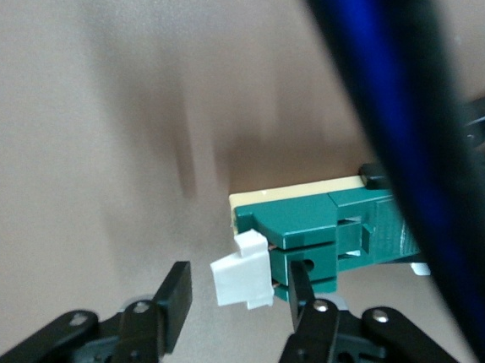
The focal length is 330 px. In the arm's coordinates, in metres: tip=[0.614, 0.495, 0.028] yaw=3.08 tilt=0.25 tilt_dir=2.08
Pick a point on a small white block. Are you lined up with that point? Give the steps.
Small white block: at (241, 282)
Where the gripper would land: (238, 280)
Error right in the picture ≈ 0.000 m
Error up in the picture ≈ 0.010 m
Picture right, in the arm's axes = (cos(yaw), sin(yaw)) = (cos(3.08), sin(3.08)) = (-0.998, 0.062)
Picture up, in the arm's axes = (-sin(yaw), cos(yaw)) = (-0.062, -0.998)
Move = error right × picture right + error up × picture up = 0.000 × (-0.998, 0.062) + 0.010 × (-0.062, -0.998) = (-0.001, -0.010) m
Target = tip + move = (0.614, 0.495) + (-0.001, -0.010) = (0.613, 0.485) m
Distance to move = √((-0.001)² + (-0.010)²) = 0.010 m
Lined up (within 0.02 m)? 0.010 < 0.02, so yes
